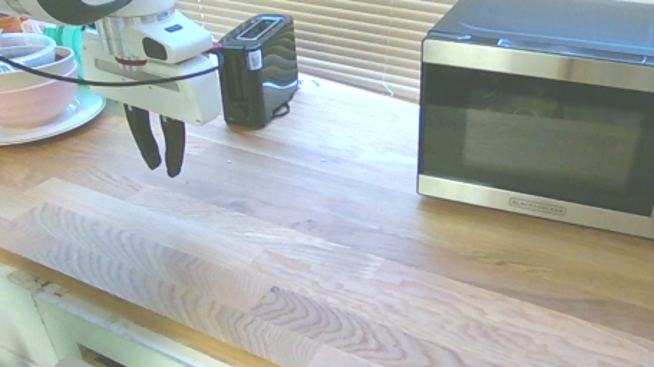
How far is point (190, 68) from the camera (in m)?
0.626
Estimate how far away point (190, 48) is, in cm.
62.0
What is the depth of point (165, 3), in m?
0.630
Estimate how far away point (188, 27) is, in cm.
64.4
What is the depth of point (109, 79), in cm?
69.5
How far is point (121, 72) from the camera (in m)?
0.683
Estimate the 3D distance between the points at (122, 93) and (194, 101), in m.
0.123
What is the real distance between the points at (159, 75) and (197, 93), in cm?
6.0
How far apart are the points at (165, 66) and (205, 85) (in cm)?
4.6
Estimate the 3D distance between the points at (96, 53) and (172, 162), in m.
0.156
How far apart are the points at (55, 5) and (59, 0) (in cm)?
0.6
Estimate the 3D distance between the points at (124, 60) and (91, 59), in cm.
7.8
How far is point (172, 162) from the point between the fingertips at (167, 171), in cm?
4.0
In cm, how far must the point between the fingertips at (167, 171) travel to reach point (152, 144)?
4.0
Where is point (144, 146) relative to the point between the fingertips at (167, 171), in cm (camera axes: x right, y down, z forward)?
-2.2, -3.2, -2.0
